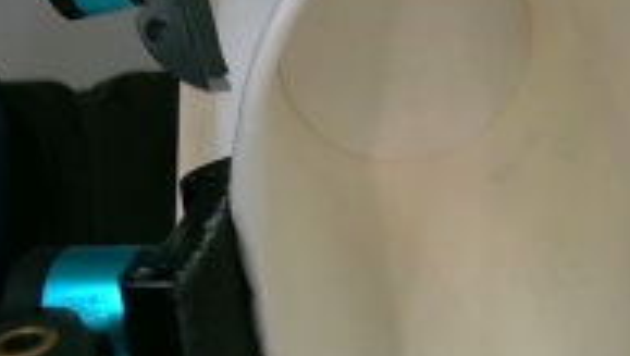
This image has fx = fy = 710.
Query: Which is the closer of the two, point [621, 223] or the empty cup @ [474, 178]?
Result: Point [621, 223]
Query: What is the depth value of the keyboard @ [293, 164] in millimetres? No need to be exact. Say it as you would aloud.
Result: Not in view
